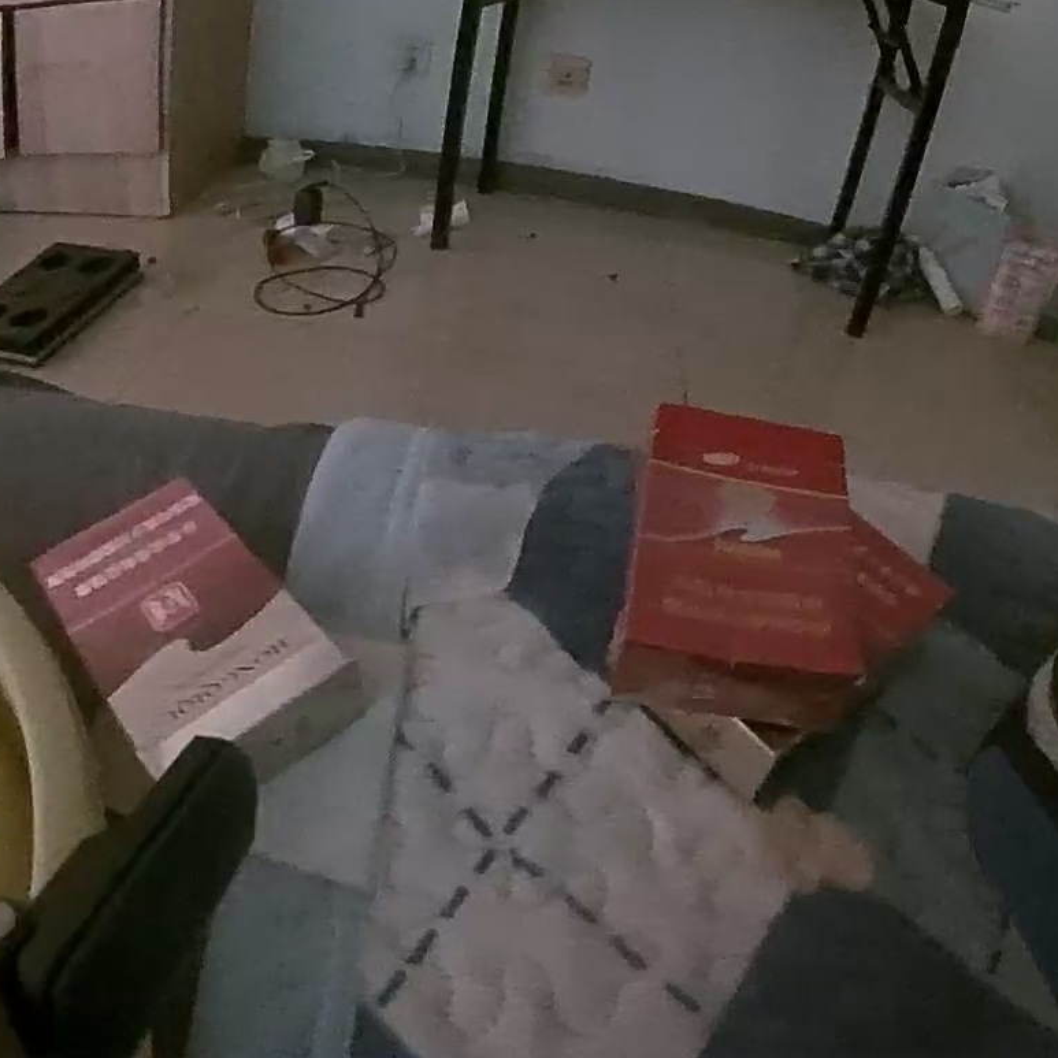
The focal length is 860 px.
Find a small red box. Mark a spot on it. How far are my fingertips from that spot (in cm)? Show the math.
Where the fingertips would meet: at (602, 731), depth ≈ 13.1 cm
Small red box: at (741, 605), depth ≈ 19.9 cm
Ahead = object depth - fingertip depth = 19.9 - 13.1 = 6.8 cm
Right of the fingertips ≈ 3.2 cm
Down from the fingertips ≈ -1.2 cm
Total distance = √(ahead² + right² + down²) = √(6.8² + 3.2² + (-1.2)²) = 7.6 cm
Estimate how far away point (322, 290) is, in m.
1.36
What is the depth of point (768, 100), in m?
1.79
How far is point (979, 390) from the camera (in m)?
1.59
